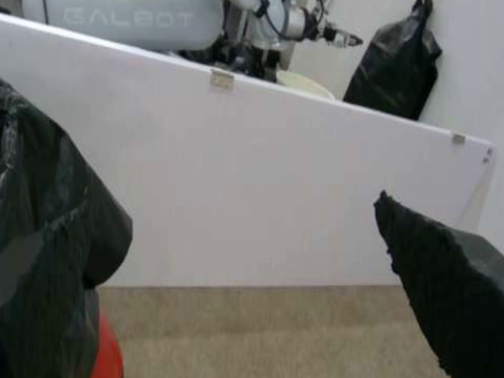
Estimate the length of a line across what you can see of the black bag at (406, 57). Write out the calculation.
Physical size ≈ 25.2 cm
Edge pixels: (371, 41), (437, 71)
Apparent size = √((437 - 371)² + (71 - 41)²) = 72 px
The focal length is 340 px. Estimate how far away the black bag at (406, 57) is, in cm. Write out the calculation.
Depth = focal length · physical size / apparent size = 340 · 25.2 / 72 = 119.0 cm
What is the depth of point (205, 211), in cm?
73.5
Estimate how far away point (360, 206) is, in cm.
87.3
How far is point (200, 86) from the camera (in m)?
0.621
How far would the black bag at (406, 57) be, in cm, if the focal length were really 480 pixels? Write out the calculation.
Depth = focal length · physical size / apparent size = 480 · 25.2 / 72 = 168.0 cm
